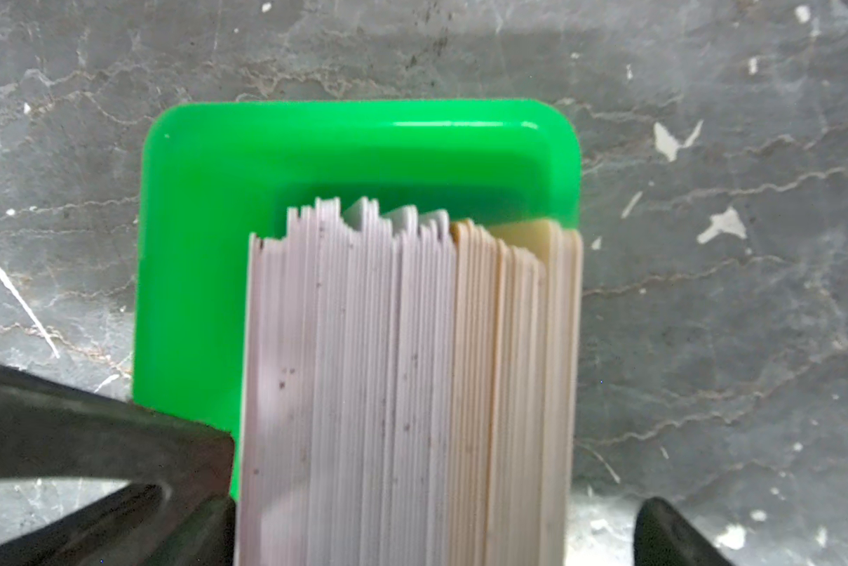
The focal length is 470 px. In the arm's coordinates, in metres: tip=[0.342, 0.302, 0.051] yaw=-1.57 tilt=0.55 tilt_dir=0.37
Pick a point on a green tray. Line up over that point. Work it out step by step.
Green tray: pixel (205, 162)
Spot straight below the gripper: (435, 520)
Gap right in the image ≈ -0.057 m
Gap up in the image ≈ 0.071 m
Image right, in the arm's axes = (cos(yaw), sin(yaw)) = (cos(-1.57), sin(-1.57)) = (0.001, -1.000)
Image up, in the arm's axes = (-sin(yaw), cos(yaw)) = (1.000, 0.001)
Move = gap right × image right + gap up × image up = -0.057 × (0.001, -1.000) + 0.071 × (1.000, 0.001) = (0.071, 0.057) m
Goal = tip + move = (0.342, 0.302) + (0.071, 0.057) = (0.413, 0.359) m
Distance to move = √(0.071² + 0.057²) = 0.091 m
Lined up to begin with (within 0.02 m)? 0.091 ≥ 0.02, so no
